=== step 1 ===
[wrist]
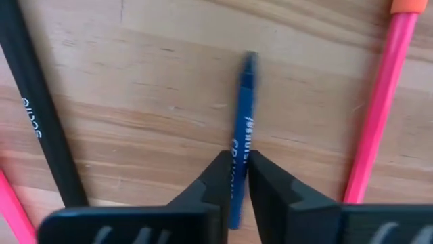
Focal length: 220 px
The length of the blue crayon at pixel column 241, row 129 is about 9 centimeters.
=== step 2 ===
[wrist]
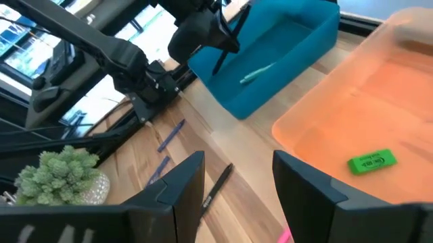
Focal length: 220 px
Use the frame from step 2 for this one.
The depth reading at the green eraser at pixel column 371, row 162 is 26 centimeters.
